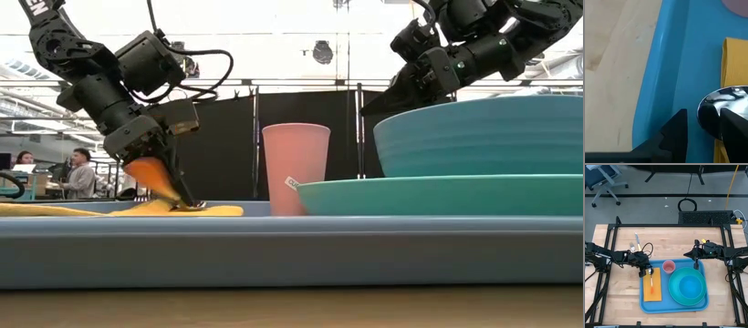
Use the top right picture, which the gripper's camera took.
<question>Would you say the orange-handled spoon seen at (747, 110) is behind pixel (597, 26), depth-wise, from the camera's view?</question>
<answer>No</answer>
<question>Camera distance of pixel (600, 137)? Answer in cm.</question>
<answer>11.7 centimeters</answer>
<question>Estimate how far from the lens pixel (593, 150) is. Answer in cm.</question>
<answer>11.4 centimeters</answer>
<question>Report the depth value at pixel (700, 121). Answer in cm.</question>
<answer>10.4 centimeters</answer>
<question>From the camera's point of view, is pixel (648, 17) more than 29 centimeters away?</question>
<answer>No</answer>
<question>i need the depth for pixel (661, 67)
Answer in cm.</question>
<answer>12.0 centimeters</answer>
